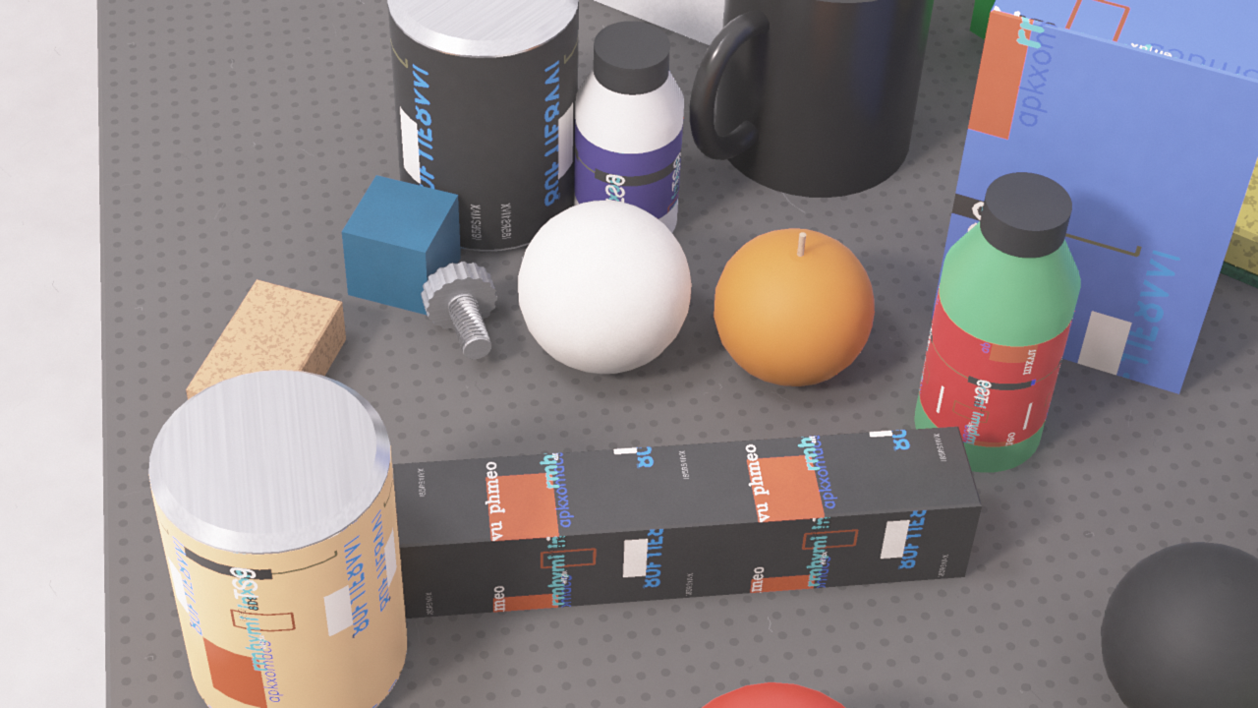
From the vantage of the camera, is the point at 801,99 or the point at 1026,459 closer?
the point at 1026,459

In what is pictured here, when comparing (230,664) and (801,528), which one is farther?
(801,528)

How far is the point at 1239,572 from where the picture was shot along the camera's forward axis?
0.670 metres

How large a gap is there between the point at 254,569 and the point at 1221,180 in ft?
1.198

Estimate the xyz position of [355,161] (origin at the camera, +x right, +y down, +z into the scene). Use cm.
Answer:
(-11.8, -8.3, 89.3)

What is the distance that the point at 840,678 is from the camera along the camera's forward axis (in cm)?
71.7

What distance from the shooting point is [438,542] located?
70.0 centimetres

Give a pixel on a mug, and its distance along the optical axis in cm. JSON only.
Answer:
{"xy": [812, 91], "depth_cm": 84.4}

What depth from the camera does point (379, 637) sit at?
2.218 feet

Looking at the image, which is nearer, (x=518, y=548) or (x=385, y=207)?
(x=518, y=548)

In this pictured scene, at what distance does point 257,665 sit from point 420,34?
10.06 inches

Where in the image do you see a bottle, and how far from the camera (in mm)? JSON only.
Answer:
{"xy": [630, 123], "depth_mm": 812}

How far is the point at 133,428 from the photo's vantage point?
30.95 inches

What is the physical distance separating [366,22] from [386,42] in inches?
0.72

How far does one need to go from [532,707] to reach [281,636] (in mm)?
101

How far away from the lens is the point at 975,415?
761 millimetres

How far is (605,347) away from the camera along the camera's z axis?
0.774 metres

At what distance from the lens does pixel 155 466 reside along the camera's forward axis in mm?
633

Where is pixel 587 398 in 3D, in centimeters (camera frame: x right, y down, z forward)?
(-1.6, 1.7, 80.3)
